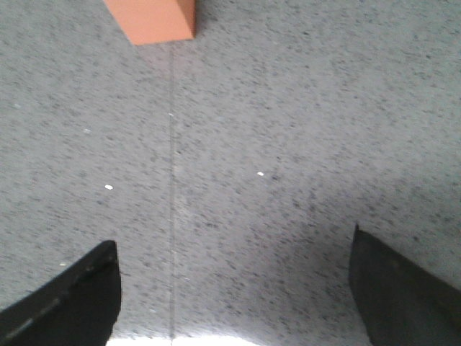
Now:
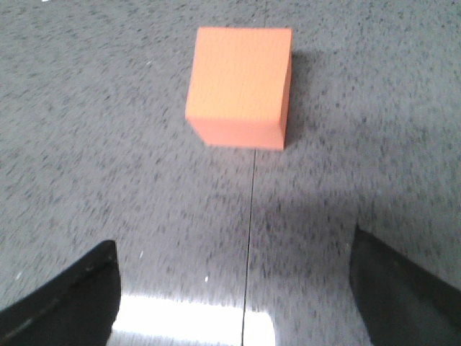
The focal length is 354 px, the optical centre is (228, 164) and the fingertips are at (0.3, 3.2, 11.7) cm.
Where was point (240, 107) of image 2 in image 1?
out of view
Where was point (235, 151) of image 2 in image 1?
[156, 45]
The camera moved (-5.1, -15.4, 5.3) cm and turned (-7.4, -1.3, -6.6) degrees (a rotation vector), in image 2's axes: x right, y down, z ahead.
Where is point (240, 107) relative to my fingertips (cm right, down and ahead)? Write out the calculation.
Match in image 1: out of view, so can't triangulate
Depth: about 21.5 cm
Right of the camera = (x - centre x) * depth / focal length = (240 - 228) * 21.5 / 354 = 0.7 cm
Down from the camera = (y - centre y) * depth / focal length = (107 - 164) * 21.5 / 354 = -3.5 cm
From the fingertips = (right, down, depth) - fingertips = (0.7, -3.5, 21.5) - (0.3, 3.2, 11.7) = (0.4, -6.7, 9.8) cm
Between the fingers? no
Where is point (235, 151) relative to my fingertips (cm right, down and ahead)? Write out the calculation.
Match in image 1: (156, 45)
Lens distortion: small
With the camera's turn undone = (156, 45) rotated by (7.4, 1.3, 6.6) degrees = (178, -15)
Shift in y = -15 - 151 = -166 px
Pixels from centre = -15 - 164 = -179 px
Depth = (focal length * move down - pixels from centre * move ahead) / shift = (354 * (-15.4) - (-179) * 5.3) / (-166) = (-5451.6 - (-948.7)) / (-166) = -4502.9 / (-166) = 27.1 cm
Right of the camera = (x - centre x) * depth / focal length = (235 - 228) * 27.1 / 354 = 0.5 cm
Down from the camera = (y - centre y) * depth / focal length = (151 - 164) * 27.1 / 354 = -1.0 cm
From the fingertips = (right, down, depth) - fingertips = (0.5, -1.0, 27.1) - (0.3, 3.2, 11.7) = (0.2, -4.2, 15.4) cm
Between the fingers? no
